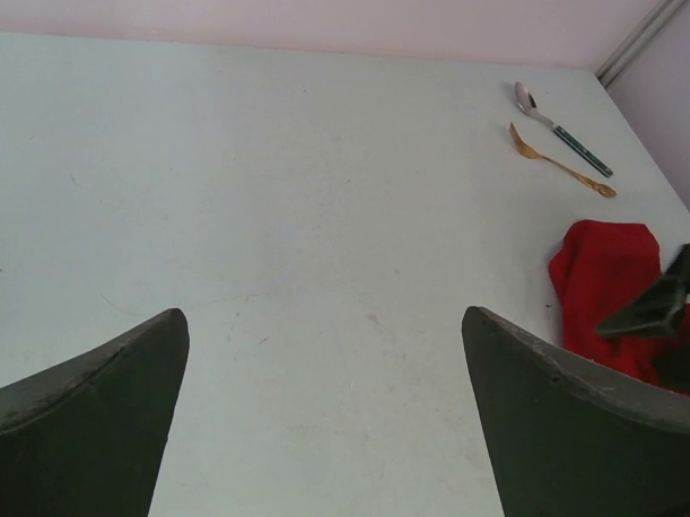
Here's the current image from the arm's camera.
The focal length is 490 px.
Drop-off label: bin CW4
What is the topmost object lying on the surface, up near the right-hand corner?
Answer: A spoon with a dark handle
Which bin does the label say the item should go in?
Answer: Bin CW4
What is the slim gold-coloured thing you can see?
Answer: It's a fork.
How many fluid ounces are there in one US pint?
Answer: There are 16 US fluid ounces in one US pint.
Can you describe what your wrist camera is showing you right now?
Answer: I'm looking down at a mostly bare, pale surface with a few faint marks on it. A spoon and a gold-coloured fork lie near the far right corner, with a crumpled red cloth below them. Dark gripper fingers show at the bottom of the view, and another dark, blurry shape is in front of the cloth.
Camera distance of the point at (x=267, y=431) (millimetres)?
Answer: The point at (x=267, y=431) sits about 438 mm away.
